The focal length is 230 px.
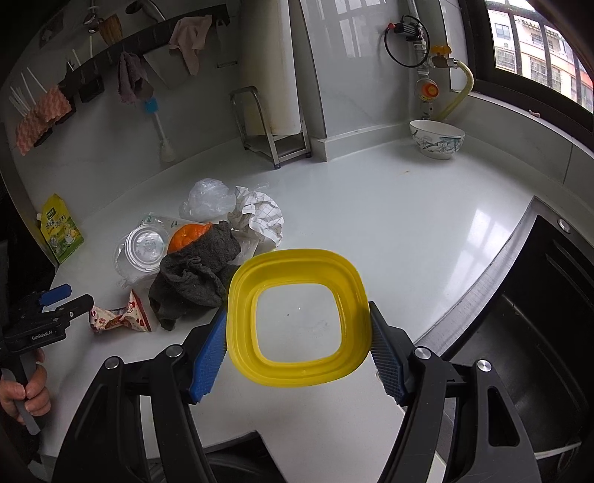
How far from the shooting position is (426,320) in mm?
161

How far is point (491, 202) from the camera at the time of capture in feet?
0.807

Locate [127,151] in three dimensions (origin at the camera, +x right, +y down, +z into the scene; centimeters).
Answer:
(-43.1, -25.7, 41.1)

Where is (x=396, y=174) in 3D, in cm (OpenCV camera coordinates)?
(15.9, -13.0, 33.2)

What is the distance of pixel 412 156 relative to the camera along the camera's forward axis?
0.374m

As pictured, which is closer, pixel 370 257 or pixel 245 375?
pixel 245 375

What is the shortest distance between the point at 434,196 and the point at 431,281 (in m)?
0.155

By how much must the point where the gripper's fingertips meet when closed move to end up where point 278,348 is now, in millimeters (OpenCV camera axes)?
(-17, 39, 41)

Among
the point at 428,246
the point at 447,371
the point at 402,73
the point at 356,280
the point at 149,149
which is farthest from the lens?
the point at 149,149

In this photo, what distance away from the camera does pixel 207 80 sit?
0.400 m

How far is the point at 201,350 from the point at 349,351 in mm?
66

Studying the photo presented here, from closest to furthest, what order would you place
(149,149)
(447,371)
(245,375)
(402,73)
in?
(447,371)
(245,375)
(402,73)
(149,149)

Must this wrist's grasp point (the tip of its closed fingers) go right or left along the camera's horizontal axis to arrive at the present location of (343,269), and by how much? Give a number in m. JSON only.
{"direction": "right", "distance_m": 0.024}

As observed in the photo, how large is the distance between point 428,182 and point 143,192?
2.108 feet

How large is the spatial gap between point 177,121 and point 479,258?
642 millimetres

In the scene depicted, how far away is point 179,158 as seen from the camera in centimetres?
49.6

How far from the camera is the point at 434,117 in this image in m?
0.386

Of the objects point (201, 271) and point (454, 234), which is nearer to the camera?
point (201, 271)

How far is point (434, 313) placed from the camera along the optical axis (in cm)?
16.3

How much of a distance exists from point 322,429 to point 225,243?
6.87 inches

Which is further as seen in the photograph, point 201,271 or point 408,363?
point 201,271

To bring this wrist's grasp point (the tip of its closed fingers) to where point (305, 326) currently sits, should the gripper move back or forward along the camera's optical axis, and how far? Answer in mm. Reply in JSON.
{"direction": "forward", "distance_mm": 52}

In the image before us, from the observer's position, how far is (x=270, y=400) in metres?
0.140

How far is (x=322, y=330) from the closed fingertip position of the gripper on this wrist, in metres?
0.055

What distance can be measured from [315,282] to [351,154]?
36.2 cm

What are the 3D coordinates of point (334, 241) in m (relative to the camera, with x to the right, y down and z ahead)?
(0.039, -0.013, 0.246)

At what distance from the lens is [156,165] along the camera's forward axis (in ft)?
1.560
